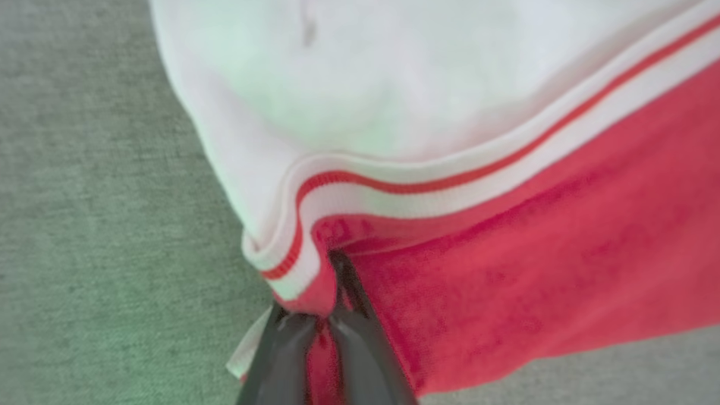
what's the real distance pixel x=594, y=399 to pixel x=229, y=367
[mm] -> roughly 110 mm
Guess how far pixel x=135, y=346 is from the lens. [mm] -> roughly 85 mm
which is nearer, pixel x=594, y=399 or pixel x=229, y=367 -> pixel x=229, y=367
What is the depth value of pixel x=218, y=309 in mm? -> roughly 86 mm
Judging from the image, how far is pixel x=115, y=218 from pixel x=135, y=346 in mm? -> roughly 33 mm
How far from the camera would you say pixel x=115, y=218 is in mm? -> roughly 76 mm
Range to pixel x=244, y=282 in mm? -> roughly 86 mm
